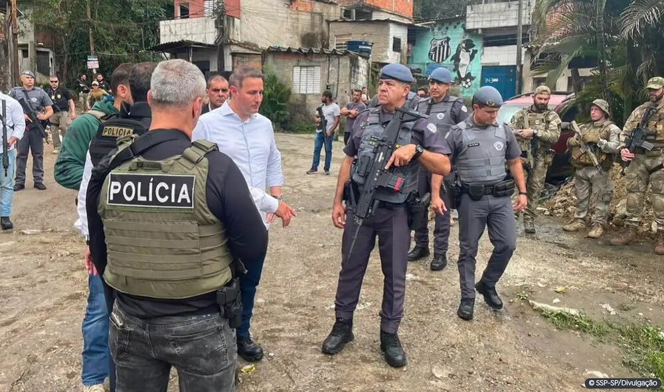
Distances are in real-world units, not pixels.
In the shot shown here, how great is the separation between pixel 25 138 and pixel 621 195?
30.0ft

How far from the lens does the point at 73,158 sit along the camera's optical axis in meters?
2.69

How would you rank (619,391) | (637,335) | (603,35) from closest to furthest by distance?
(619,391) → (637,335) → (603,35)

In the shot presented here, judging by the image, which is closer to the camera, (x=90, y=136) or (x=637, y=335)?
(x=90, y=136)

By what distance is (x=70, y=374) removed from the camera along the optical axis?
122 inches

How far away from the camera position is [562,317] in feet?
13.6

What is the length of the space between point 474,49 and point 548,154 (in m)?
24.4

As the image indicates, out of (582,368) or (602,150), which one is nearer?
(582,368)

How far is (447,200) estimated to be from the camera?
5508 millimetres

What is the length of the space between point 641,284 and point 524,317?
1657 millimetres

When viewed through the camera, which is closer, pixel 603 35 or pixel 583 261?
pixel 583 261

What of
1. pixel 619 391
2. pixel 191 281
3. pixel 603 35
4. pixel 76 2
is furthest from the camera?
pixel 76 2

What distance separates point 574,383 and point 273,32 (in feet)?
80.9

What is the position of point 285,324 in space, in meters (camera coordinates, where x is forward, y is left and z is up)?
(3.87, 0.36, -0.98)

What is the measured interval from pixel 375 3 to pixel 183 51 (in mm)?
13116

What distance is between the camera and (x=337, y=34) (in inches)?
1086

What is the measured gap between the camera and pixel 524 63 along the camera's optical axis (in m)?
27.4

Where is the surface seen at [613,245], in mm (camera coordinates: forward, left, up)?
(6238, -3449, -611)

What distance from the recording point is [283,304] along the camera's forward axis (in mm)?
4266

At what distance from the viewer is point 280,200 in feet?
9.59

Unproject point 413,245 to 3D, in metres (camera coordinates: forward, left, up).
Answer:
(5.96, -0.95, -0.58)

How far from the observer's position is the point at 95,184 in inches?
76.1

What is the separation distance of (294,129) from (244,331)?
18.0 meters
